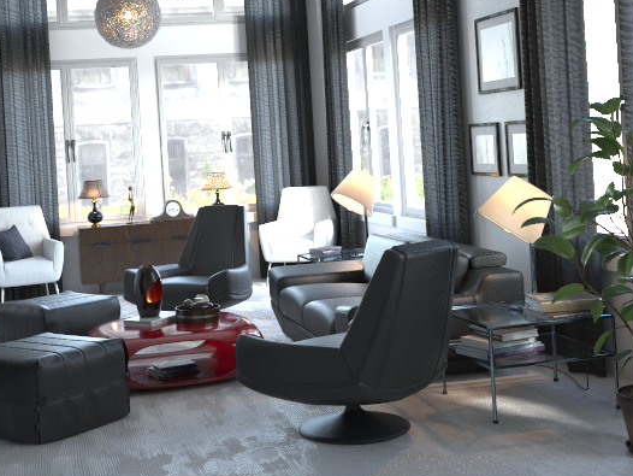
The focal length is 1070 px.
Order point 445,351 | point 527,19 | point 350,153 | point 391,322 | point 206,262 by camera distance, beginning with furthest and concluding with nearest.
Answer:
point 350,153, point 206,262, point 527,19, point 445,351, point 391,322

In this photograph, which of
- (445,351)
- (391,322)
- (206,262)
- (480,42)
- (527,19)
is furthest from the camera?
(206,262)

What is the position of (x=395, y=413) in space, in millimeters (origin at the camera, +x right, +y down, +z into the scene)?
(349, 778, 4867)

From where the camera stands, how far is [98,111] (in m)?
9.48

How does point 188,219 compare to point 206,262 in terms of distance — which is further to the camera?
point 188,219

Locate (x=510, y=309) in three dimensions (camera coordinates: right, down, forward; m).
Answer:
(0.90, 0.32, 5.04)

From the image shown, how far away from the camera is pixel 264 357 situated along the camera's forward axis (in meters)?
4.41

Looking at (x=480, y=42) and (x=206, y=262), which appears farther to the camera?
(x=206, y=262)

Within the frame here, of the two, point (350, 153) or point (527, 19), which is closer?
point (527, 19)

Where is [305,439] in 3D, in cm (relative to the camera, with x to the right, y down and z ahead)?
(-5, 83, 452)

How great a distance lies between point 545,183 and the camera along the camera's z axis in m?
5.74

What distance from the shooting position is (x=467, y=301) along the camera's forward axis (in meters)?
5.33

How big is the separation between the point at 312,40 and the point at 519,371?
514cm

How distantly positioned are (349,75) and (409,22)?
1700mm

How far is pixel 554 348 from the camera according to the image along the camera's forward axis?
492 centimetres

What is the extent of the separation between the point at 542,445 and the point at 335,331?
1.48 meters

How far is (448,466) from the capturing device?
13.4 ft

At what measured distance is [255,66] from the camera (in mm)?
9678

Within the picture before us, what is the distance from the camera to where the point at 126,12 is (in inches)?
314

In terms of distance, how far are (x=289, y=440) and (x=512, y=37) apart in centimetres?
284

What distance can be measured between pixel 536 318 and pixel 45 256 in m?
5.40

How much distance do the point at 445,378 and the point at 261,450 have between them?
1.40 meters

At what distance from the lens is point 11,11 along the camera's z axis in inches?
357
